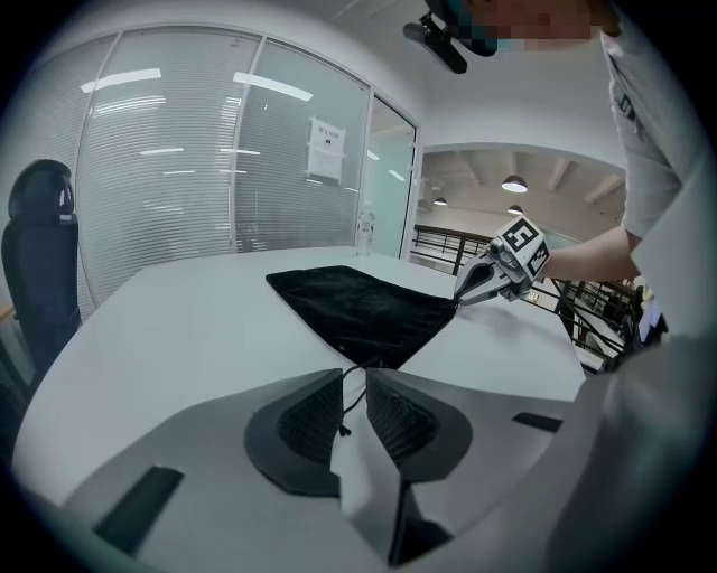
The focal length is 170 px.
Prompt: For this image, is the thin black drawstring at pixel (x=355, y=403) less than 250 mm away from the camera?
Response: yes

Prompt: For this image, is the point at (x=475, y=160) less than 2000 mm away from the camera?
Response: no

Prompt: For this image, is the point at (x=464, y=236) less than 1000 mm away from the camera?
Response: no

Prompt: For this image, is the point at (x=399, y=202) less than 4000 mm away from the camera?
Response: yes

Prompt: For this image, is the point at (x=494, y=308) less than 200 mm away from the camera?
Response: no

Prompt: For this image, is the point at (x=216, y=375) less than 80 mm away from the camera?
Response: no

